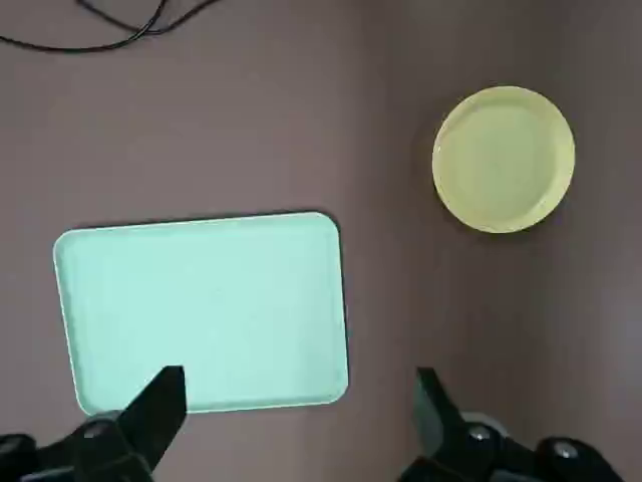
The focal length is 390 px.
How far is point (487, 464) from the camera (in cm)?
8.4
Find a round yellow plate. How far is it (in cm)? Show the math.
Position in the image: (505, 146)
Edge pixels: (503, 86), (503, 232)
Span in the image = 232 - 86 = 146 px
Physical span ≈ 18.6 cm
Depth = focal length * physical span / span in the image = 390 * 18.6 / 146 = 49.7 cm
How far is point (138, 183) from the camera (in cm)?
51.3
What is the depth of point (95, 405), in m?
0.547
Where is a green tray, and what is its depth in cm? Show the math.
Position in the image: (233, 298)
Edge pixels: (65, 326), (343, 305)
Span in the image = sqrt((343 - 65)^2 + (326 - 305)^2) = 279 px
Physical span ≈ 38.5 cm
Depth = focal length * physical span / span in the image = 390 * 38.5 / 279 = 53.8 cm
